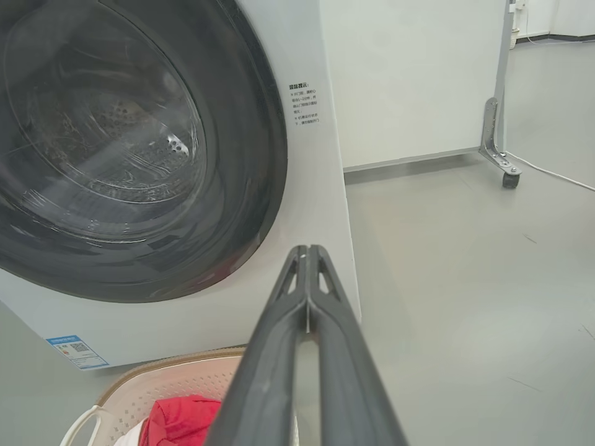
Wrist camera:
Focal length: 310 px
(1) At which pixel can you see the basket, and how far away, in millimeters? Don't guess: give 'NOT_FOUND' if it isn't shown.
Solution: x=170, y=388, 497 millimetres
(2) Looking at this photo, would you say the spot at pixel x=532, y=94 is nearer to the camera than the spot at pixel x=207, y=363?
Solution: Nope
